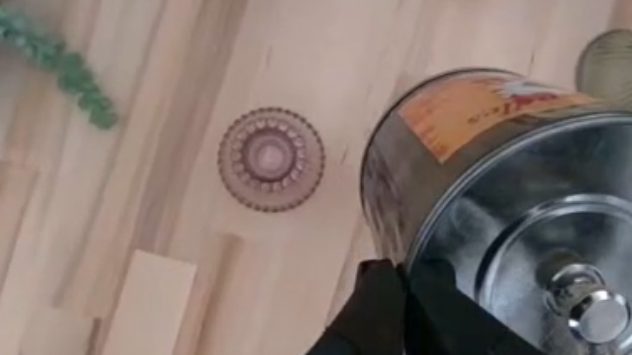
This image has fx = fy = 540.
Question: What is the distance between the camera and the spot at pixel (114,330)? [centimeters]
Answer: About 36.2 centimetres.

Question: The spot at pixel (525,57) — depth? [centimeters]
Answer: About 37.8 centimetres.

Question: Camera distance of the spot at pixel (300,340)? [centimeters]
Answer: About 36.9 centimetres.

